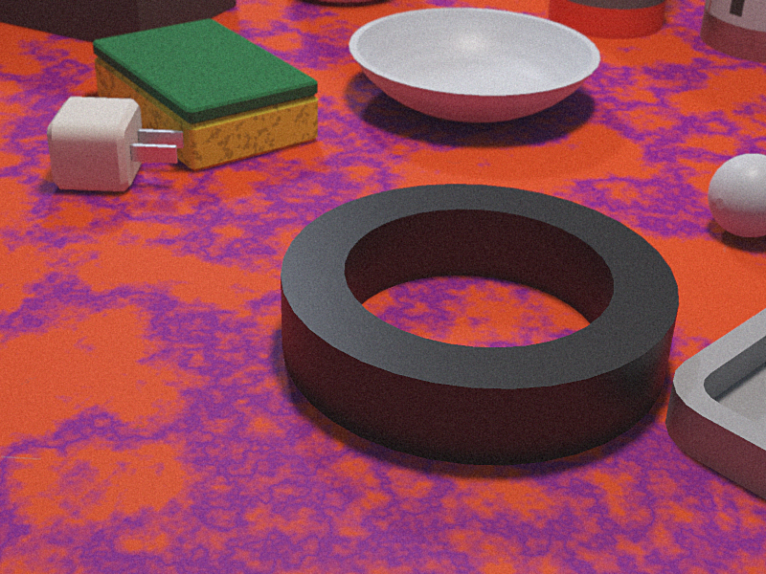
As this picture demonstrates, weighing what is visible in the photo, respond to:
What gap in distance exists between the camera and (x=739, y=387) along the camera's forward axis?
1.054 ft

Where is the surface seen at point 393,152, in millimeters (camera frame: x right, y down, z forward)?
(4, -52, 453)

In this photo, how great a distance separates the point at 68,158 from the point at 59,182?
10 mm

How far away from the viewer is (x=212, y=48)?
473 millimetres

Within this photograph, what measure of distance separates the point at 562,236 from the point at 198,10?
0.285m

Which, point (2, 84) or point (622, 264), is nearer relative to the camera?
point (622, 264)

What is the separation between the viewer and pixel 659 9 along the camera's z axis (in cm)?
57.5

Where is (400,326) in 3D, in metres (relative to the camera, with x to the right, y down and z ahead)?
(0.005, 0.012, 0.348)

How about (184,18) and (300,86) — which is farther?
(184,18)

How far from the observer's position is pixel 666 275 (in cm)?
33.1

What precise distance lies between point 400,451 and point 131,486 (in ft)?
0.222

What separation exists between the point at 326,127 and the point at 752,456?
9.54 inches

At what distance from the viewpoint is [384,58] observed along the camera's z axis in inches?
19.98

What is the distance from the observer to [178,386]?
31.9cm

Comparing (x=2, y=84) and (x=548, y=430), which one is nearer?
(x=548, y=430)

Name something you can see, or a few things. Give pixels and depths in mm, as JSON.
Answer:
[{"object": "charger", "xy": [104, 143], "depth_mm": 404}, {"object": "sponge", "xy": [209, 91], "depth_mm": 434}]

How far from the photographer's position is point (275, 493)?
0.284m

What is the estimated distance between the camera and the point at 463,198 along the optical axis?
1.208ft
